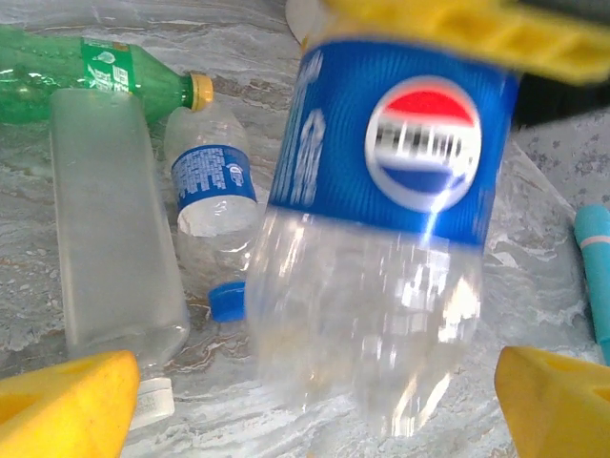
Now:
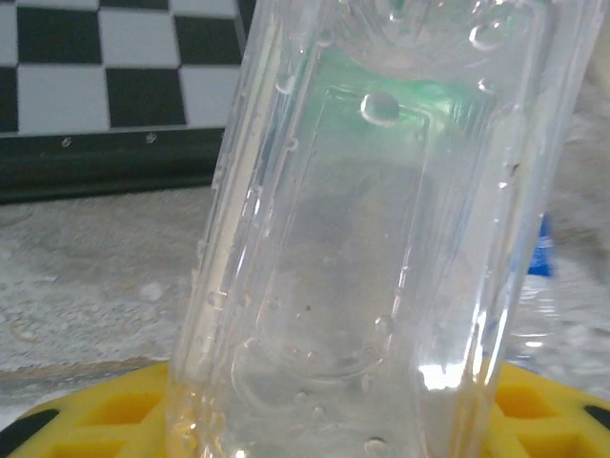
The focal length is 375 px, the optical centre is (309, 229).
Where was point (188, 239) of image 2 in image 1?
out of view
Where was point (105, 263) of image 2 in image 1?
out of view
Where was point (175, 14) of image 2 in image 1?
out of view
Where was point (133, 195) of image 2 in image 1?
out of view
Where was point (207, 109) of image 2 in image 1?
out of view
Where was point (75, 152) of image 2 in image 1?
out of view
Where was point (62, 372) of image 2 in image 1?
out of view
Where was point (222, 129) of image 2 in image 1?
out of view
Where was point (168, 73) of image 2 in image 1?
out of view
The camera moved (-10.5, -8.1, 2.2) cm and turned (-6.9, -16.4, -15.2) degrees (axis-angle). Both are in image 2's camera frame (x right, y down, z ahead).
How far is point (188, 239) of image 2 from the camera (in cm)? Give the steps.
Same point in image 1: out of view, so can't triangulate
Depth by eye ≈ 22.5 cm
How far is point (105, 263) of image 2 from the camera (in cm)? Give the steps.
Same point in image 1: out of view, so can't triangulate
Depth by eye ≈ 20.8 cm
